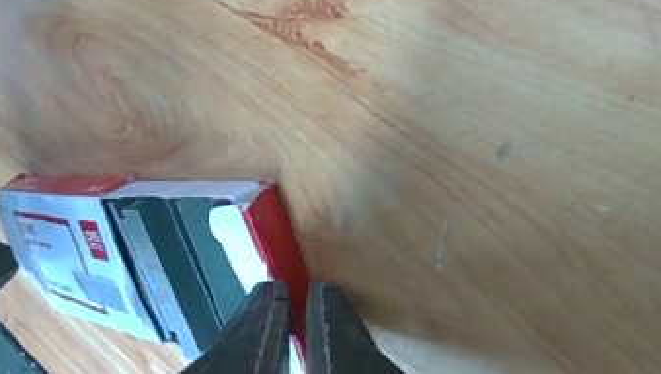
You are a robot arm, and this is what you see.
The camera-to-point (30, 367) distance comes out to 13.3 in.
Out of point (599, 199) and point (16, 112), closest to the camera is point (599, 199).
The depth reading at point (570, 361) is 4.6 in.
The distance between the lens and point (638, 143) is 3.7 in.
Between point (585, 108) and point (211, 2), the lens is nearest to point (585, 108).
